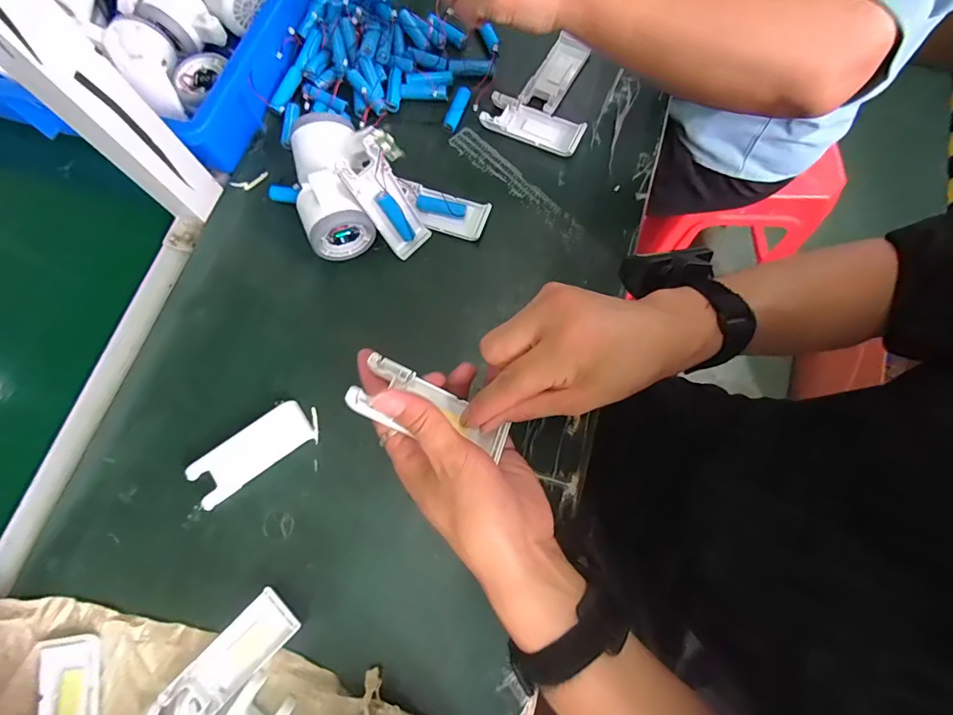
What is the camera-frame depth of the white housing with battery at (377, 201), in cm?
38.5
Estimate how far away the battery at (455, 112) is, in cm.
45.5
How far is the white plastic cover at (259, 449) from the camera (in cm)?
36.7
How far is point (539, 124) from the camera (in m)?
0.445
